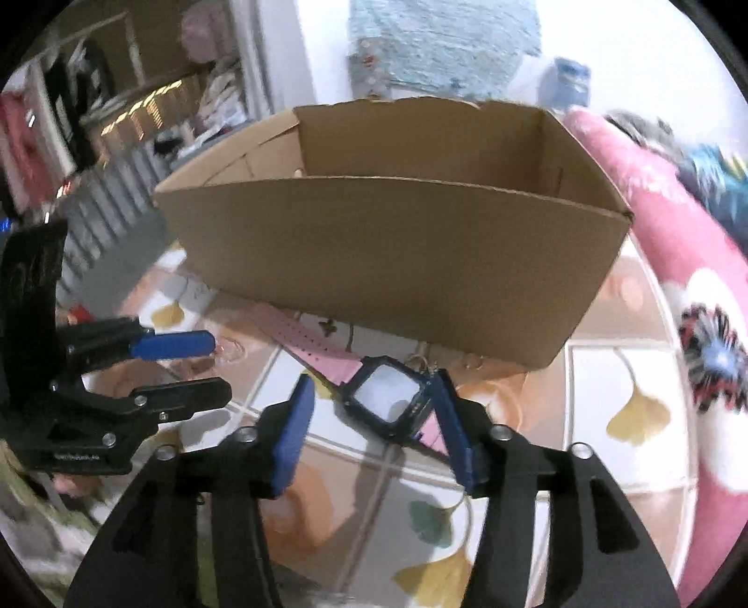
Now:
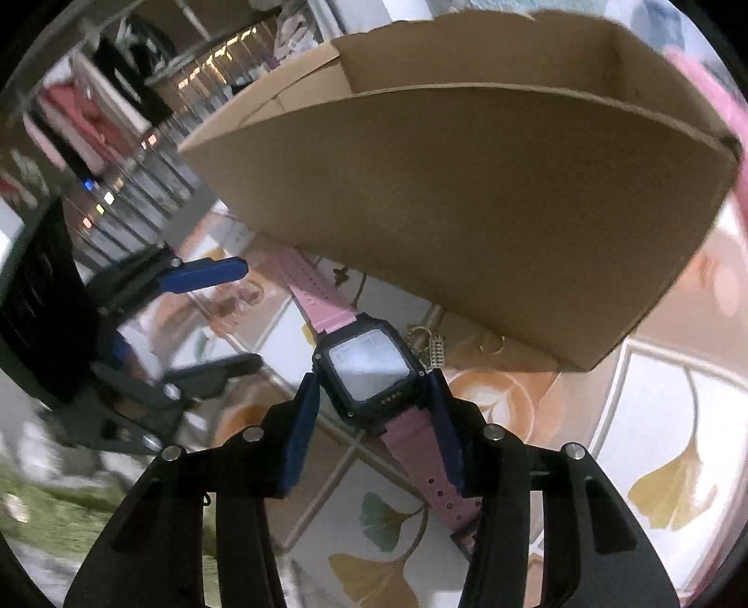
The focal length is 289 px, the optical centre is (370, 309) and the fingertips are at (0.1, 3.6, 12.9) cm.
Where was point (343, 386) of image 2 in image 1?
[375, 415]
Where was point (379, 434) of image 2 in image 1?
[412, 447]
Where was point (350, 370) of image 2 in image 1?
[377, 403]
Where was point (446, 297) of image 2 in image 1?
[427, 335]
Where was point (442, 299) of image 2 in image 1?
[424, 336]
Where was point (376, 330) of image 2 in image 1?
[382, 366]
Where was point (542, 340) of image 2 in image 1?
[509, 353]
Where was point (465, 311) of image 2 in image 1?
[445, 343]
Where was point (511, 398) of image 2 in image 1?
[499, 398]
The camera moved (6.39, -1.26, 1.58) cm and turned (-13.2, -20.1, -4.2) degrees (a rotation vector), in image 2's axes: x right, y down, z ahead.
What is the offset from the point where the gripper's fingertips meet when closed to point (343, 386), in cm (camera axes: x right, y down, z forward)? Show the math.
Same point in image 1: (375, 415)
Lens distortion: small
Corrected for the turn = (375, 415) rotated by (13.2, 20.1, 4.2) degrees = (473, 352)
Disparity in x = 473 - 343 = 130 px
Pixels from centre = 473 - 370 = 103 px
Depth = (focal length * move right - pixels from centre * move ahead) / disparity = (289 * 6.39 - 103 * 1.58) / 130 = (1846.71 - 162.74) / 130 = 1683.97 / 130 = 13.0 cm
Right of the camera = (x - centre x) * depth / focal length = (343 - 370) * 13.0 / 289 = -1.2 cm
Down from the camera = (y - centre y) * depth / focal length = (386 - 309) * 13.0 / 289 = 3.5 cm
Offset = (right, down, depth) - fingertips = (-1.2, 3.5, 13.0) - (0.1, 3.6, 12.9) = (-1.3, -0.1, 0.1) cm
Would the fingertips close on that exact spot? yes
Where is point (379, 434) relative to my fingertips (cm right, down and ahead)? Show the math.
Same point in image 1: (412, 447)
Lens distortion: small
Corrected for the turn = (412, 447) rotated by (13.2, 20.1, 4.2) degrees = (509, 389)
Disparity in x = 509 - 379 = 130 px
Pixels from centre = 509 - 370 = 139 px
Depth = (focal length * move right - pixels from centre * move ahead) / disparity = (289 * 6.39 - 139 * 1.58) / 130 = (1846.71 - 219.62) / 130 = 1627.09 / 130 = 12.5 cm
Right of the camera ≈ 0.4 cm
Down from the camera ≈ 5.8 cm
Offset = (right, down, depth) - fingertips = (0.4, 5.8, 12.5) - (0.1, 3.6, 12.9) = (0.3, 2.2, -0.4) cm
Would the fingertips close on that exact spot? no
